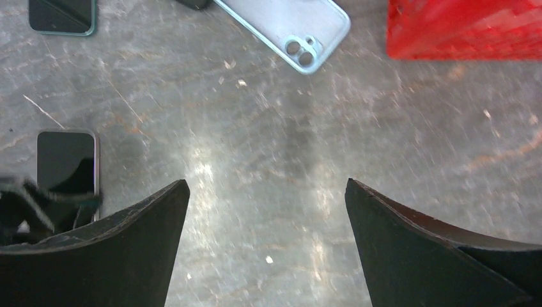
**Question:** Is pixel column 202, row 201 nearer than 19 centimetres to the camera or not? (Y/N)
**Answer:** N

